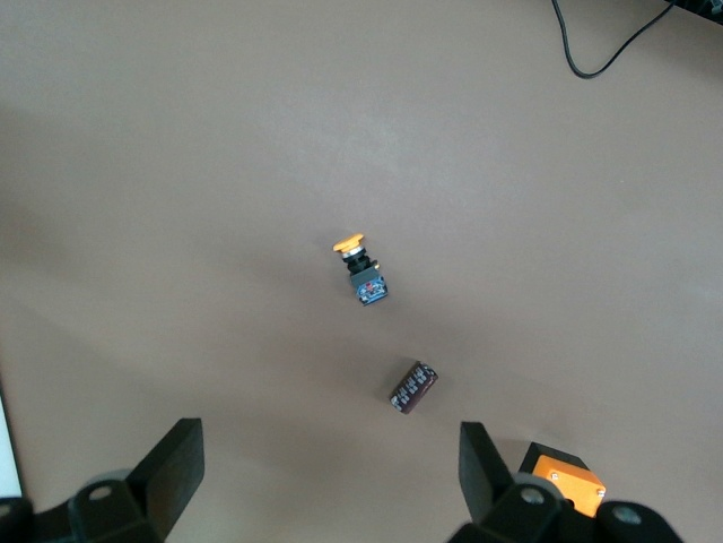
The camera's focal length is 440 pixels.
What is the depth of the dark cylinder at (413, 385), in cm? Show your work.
True size ≈ 6.7 cm
Opposite edges: (395, 409), (429, 366)
Apparent size = √((429 - 395)² + (409 - 366)²) = 55 px
Distance = focal length · true size / apparent size = 440 · 6.7 / 55 = 53.6 cm
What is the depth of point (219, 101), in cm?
51.1
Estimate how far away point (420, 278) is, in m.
0.537
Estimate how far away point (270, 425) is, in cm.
56.6
